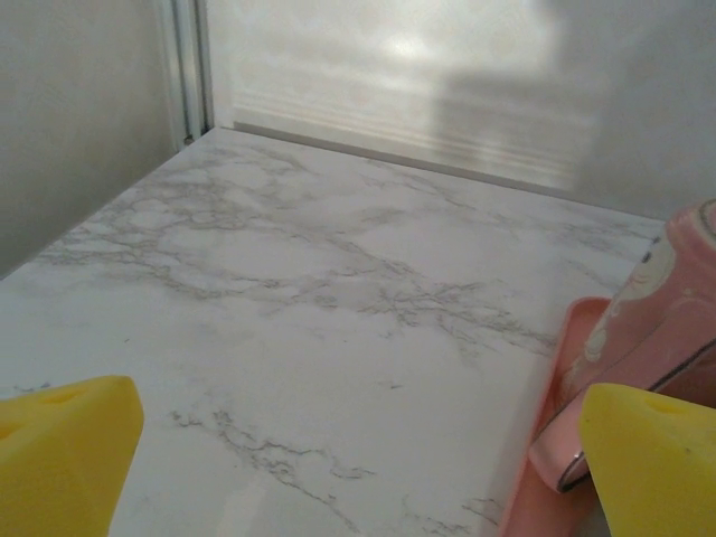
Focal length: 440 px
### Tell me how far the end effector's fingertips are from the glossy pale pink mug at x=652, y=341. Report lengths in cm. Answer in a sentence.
The straight-line distance between the gripper tips and the glossy pale pink mug at x=652, y=341 is 12.8 cm.

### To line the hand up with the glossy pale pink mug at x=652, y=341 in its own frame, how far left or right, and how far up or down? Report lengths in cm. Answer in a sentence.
The in-plane displacement from the gripper axis to the glossy pale pink mug at x=652, y=341 amounts to 10.8 cm to the right and 3.1 cm down.

